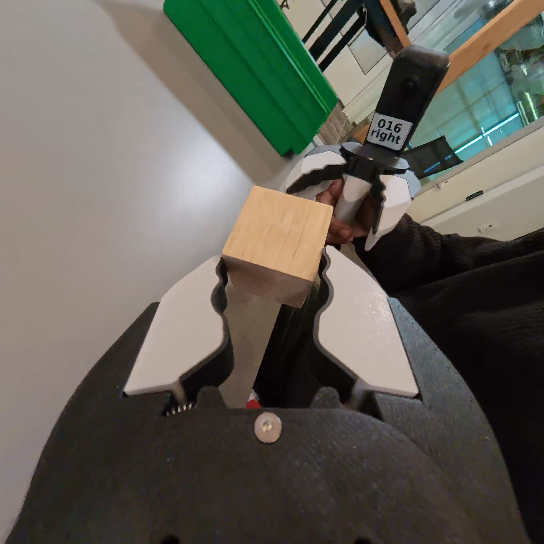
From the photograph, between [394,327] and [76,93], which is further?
[76,93]

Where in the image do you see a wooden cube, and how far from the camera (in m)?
(278, 244), 0.122 m

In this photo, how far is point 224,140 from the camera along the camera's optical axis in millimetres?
314

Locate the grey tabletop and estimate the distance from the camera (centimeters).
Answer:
(88, 176), 16.9 centimeters

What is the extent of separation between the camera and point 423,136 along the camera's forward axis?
14.523ft

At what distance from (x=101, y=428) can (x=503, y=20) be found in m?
3.257

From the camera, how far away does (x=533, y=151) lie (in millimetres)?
2529

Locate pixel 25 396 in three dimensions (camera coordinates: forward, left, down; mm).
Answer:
(108, 116, 59)

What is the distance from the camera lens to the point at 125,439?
5.2 cm

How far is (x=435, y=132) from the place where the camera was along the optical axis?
14.524 ft

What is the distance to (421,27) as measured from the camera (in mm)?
4262

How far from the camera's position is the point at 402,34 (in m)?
1.191

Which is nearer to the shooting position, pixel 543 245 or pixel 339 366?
pixel 339 366

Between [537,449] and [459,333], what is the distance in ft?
0.364

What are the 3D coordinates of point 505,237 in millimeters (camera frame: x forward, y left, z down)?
(2429, -2483, -366)

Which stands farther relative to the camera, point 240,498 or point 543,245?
point 543,245

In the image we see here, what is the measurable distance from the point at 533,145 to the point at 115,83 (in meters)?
4.109

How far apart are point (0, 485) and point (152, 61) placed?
1.275ft

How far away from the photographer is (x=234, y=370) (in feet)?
0.613
